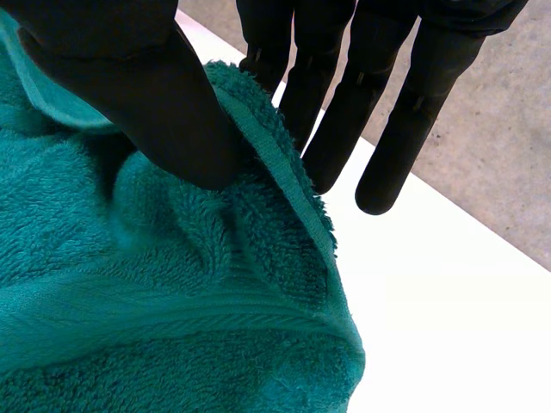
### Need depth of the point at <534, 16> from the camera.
483 mm

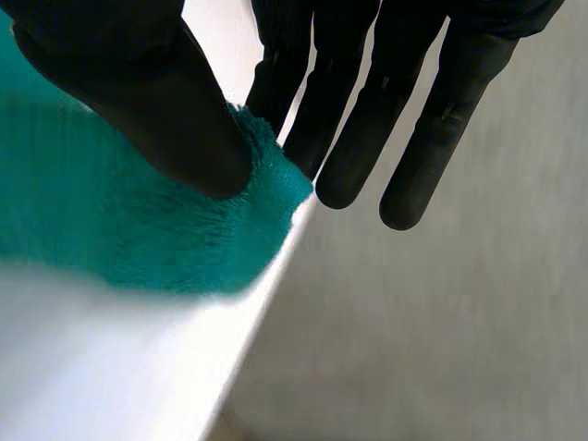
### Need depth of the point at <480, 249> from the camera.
667 mm

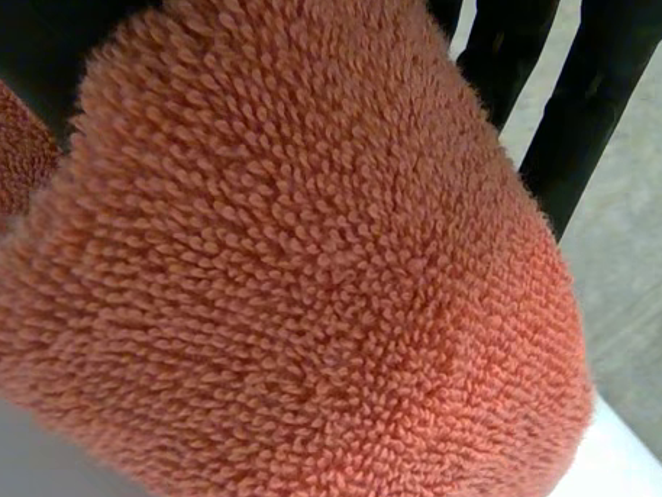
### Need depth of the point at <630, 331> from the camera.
593 mm

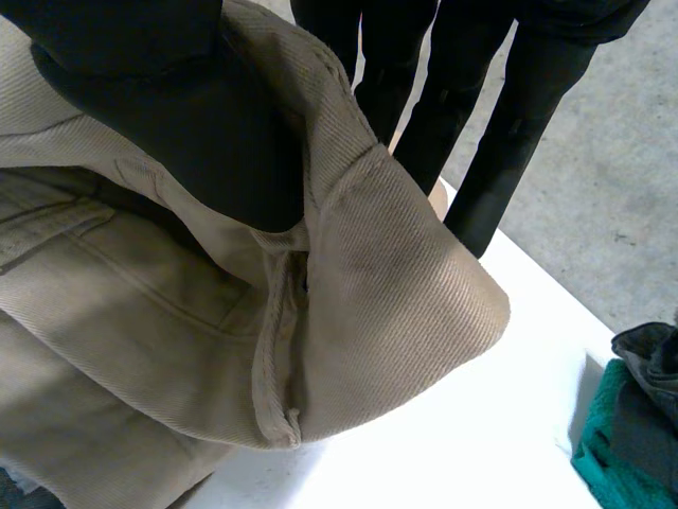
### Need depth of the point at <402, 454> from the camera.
222 mm

